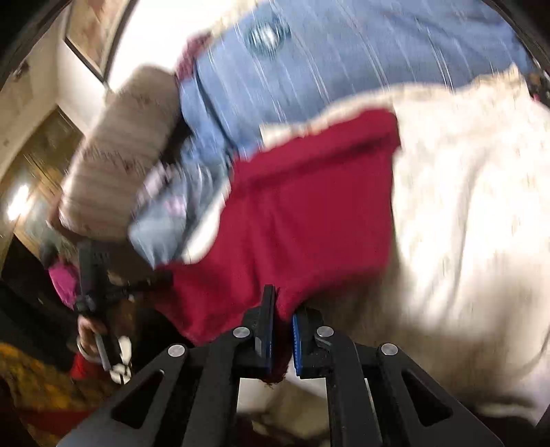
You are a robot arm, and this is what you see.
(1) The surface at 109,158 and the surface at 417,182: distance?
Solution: Best guess: 85.9 centimeters.
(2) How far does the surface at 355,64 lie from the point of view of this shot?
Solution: Approximately 34.3 centimeters.
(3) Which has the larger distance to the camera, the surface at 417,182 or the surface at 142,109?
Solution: The farther one is the surface at 142,109.
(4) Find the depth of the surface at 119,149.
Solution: Looks like 55.4 centimeters.
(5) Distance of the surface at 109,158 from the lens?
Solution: 53.1 centimeters, roughly.
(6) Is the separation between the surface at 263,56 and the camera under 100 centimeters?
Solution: Yes
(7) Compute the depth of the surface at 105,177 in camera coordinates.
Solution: Looks like 53.1 centimeters.
